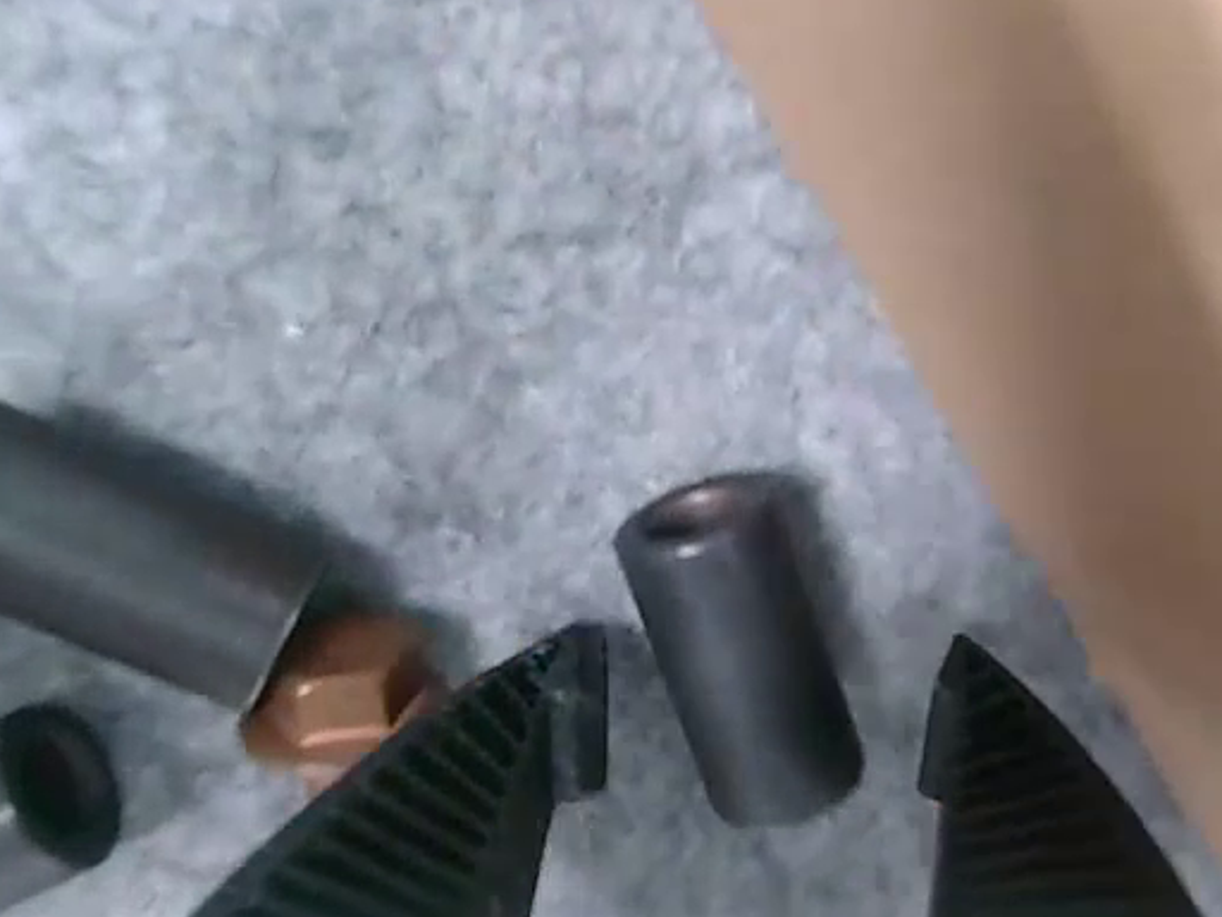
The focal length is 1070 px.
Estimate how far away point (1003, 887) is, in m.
0.086
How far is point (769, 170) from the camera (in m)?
0.111
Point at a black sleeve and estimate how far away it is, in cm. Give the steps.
Position in the image: (738, 641)
Edges: (702, 480), (804, 821)
Size in the image = sqrt((804 - 702)^2 + (821 - 480)^2) = 356 px
Physical size ≈ 3.8 cm
Depth = focal length * physical size / size in the image = 1070 * 3.8 / 356 = 11.4 cm
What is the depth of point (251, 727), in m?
0.105
